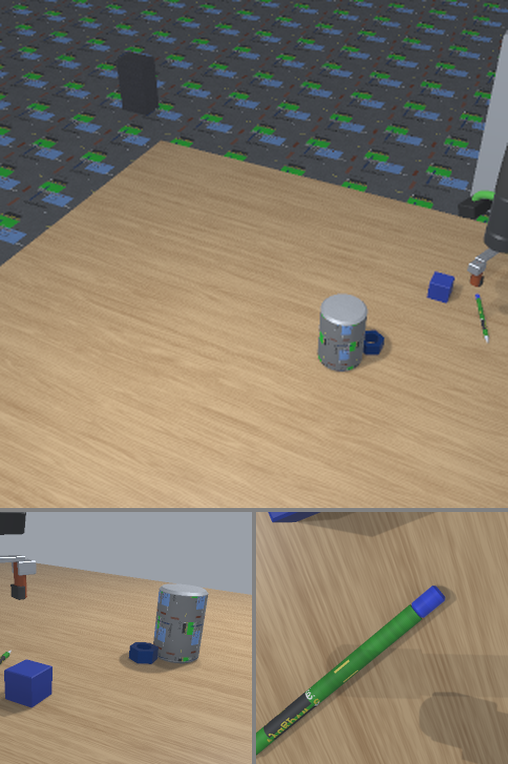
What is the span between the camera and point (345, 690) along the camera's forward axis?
0.193m

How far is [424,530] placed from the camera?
17.5cm

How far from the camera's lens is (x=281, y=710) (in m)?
0.196

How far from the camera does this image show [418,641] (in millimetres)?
186

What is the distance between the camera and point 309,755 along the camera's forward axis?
20.1 centimetres

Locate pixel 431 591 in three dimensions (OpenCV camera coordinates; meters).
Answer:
(0.019, -0.018, 0.174)

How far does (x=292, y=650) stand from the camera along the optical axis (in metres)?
0.189

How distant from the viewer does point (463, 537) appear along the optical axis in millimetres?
175

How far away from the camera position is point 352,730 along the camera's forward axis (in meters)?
0.198

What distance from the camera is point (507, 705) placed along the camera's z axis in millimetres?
193
